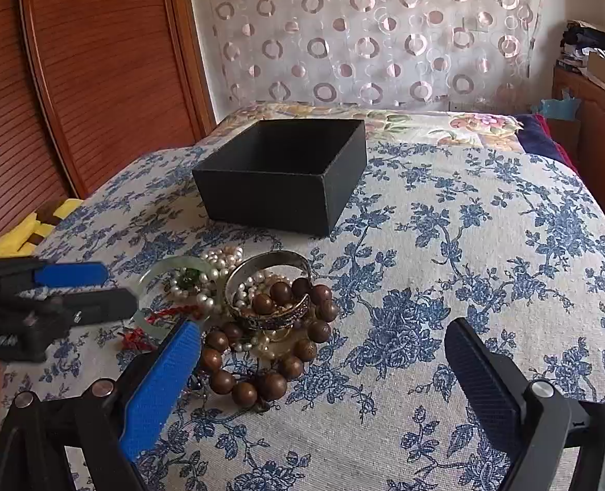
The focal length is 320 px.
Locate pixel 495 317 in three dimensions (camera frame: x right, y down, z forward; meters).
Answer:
(0.122, 0.047, 0.172)

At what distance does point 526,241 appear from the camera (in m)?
0.215

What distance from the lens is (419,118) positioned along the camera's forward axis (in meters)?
1.193

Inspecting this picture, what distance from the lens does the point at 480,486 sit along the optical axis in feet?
0.327

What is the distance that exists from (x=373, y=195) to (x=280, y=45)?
2.065m

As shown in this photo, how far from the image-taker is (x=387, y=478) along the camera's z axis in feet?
0.382

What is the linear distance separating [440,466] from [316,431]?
66 millimetres

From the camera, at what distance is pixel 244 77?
208.5 centimetres

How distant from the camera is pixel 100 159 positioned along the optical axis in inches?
35.24

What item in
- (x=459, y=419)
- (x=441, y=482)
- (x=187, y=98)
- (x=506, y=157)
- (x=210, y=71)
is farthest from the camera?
(x=210, y=71)

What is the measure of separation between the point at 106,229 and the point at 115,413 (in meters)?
0.338

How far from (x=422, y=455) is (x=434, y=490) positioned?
0.020 meters

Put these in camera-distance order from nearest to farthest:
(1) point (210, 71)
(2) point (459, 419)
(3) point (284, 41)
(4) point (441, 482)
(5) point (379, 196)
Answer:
(4) point (441, 482) → (2) point (459, 419) → (5) point (379, 196) → (3) point (284, 41) → (1) point (210, 71)

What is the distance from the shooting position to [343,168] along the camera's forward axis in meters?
0.262

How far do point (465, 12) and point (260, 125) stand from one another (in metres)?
1.932

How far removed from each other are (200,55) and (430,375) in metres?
2.529

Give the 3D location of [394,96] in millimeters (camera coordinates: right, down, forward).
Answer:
(605, -999, 1904)

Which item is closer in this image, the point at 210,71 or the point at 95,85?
the point at 95,85

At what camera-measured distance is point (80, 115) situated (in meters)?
0.777

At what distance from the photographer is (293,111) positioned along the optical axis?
4.588 ft

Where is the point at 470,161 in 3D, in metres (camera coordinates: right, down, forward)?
(0.196, -0.098, 0.326)

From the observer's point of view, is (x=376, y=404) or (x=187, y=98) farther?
(x=187, y=98)

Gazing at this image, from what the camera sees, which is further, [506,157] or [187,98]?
[187,98]
